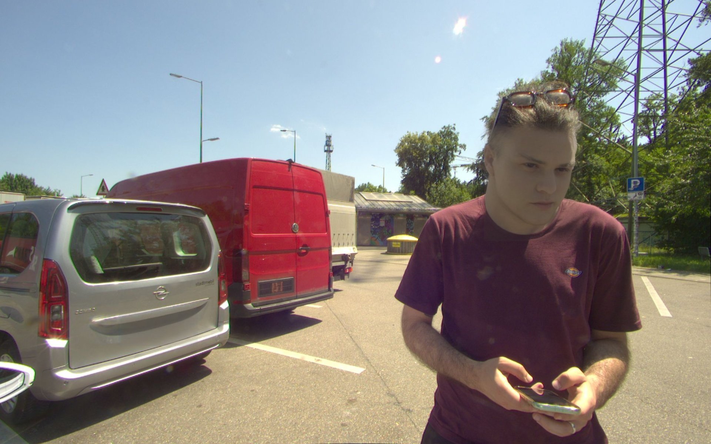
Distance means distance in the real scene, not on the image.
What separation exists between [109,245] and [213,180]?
2.24 m

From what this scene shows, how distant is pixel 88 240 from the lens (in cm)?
306

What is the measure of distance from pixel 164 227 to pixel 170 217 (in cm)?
71

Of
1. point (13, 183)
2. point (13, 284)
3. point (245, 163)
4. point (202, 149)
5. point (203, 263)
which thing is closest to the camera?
point (13, 284)

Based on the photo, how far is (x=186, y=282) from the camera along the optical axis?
3.52 meters

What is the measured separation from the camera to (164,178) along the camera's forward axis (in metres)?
6.23

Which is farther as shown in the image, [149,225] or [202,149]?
[202,149]

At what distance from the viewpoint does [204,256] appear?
3.89 meters

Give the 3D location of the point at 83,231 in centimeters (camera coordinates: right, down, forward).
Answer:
(-219, 2, 292)

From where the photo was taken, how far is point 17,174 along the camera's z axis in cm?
6758

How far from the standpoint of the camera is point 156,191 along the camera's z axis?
20.7 feet

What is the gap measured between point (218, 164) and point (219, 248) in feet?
6.00

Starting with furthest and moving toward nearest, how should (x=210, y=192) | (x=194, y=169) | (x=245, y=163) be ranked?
(x=194, y=169)
(x=210, y=192)
(x=245, y=163)

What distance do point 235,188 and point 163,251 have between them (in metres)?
1.37

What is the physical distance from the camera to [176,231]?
14.1 ft

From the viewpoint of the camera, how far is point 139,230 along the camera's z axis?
10.5 feet

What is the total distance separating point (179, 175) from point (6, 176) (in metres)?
84.5

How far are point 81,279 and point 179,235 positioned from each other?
1.48 metres

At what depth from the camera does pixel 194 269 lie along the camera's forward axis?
3.68 meters

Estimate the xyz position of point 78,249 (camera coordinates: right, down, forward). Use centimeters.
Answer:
(-216, 15, 283)

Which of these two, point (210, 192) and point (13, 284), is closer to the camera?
point (13, 284)

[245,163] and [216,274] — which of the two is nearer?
[216,274]

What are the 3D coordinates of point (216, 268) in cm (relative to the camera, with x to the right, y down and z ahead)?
(-150, 41, 390)
